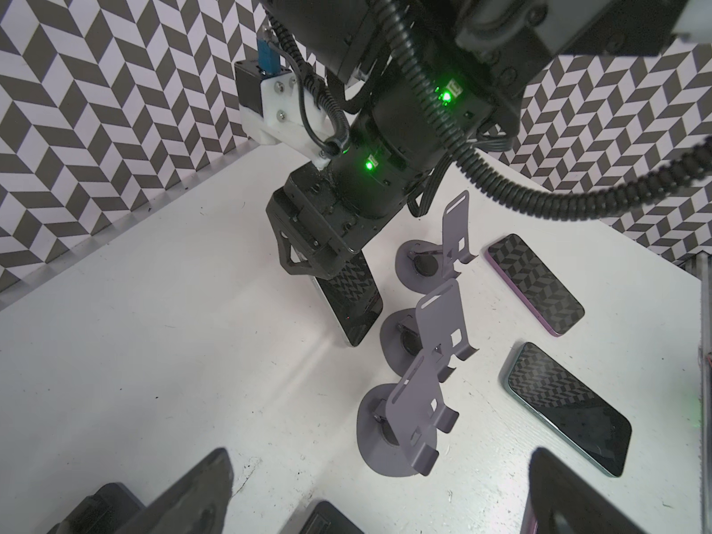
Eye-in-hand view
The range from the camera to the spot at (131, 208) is 41.0 centimeters.
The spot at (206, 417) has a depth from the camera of 28.2 centimeters.
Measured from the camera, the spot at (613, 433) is 30.3 centimeters away.
